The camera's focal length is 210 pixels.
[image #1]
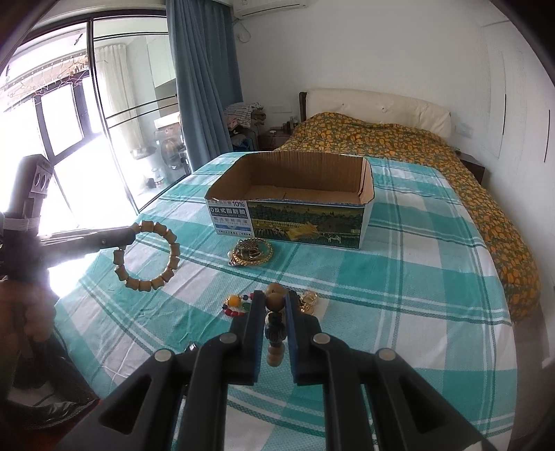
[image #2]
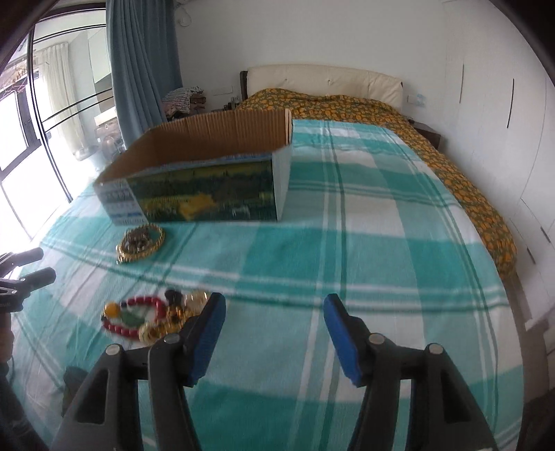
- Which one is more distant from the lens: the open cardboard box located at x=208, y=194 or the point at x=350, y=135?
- The point at x=350, y=135
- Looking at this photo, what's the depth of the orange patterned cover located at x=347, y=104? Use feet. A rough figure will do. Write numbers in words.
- Five feet
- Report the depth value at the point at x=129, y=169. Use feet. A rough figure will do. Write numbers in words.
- One foot
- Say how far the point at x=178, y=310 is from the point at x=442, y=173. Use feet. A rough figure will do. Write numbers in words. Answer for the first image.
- Six feet
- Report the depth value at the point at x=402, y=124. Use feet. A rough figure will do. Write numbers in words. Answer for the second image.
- Five feet
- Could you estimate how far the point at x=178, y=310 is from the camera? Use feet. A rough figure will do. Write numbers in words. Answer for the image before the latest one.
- One foot
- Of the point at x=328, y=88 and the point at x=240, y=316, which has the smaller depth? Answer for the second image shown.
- The point at x=240, y=316
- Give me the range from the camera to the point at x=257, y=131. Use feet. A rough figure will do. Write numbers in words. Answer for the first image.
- Eight feet
